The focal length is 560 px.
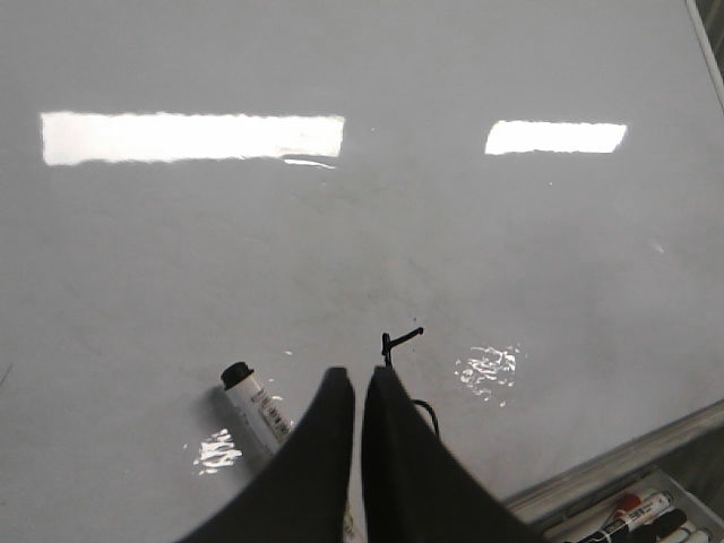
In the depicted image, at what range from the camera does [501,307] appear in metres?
0.37

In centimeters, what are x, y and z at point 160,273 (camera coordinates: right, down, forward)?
(-9.5, 1.1, 26.3)

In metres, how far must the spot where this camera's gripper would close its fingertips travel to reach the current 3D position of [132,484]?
0.17

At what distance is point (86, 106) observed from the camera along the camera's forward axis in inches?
10.35

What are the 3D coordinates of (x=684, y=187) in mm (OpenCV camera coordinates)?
(292, -56, 510)

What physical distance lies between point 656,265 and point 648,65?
7.58 inches

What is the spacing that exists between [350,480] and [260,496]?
0.071 ft

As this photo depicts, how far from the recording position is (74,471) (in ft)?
0.75

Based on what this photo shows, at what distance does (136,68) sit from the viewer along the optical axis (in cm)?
27.9

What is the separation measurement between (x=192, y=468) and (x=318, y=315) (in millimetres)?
95

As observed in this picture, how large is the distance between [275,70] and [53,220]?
0.14 metres

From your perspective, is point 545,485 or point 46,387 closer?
point 46,387

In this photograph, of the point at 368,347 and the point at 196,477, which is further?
the point at 368,347

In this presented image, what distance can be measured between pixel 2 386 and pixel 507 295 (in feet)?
0.93

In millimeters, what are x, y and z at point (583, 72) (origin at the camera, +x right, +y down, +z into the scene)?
(183, -146, 466)

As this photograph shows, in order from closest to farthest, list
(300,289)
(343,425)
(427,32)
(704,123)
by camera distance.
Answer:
(343,425) < (300,289) < (427,32) < (704,123)

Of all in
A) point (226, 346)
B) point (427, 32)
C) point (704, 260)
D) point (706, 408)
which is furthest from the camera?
point (704, 260)

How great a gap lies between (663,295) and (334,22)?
0.34 meters

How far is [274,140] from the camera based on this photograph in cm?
30.9

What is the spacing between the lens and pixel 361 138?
339 mm

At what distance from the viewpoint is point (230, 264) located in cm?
28.1

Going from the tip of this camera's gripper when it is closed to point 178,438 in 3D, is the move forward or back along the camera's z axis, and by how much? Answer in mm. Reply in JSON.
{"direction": "forward", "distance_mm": 134}

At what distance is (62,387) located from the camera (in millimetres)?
234

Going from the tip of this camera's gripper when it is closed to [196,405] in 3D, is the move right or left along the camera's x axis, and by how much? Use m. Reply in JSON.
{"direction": "left", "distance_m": 0.076}

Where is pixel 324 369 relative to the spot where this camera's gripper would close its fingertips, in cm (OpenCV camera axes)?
(-2.0, 3.0, 17.7)

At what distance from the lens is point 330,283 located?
1.008 feet
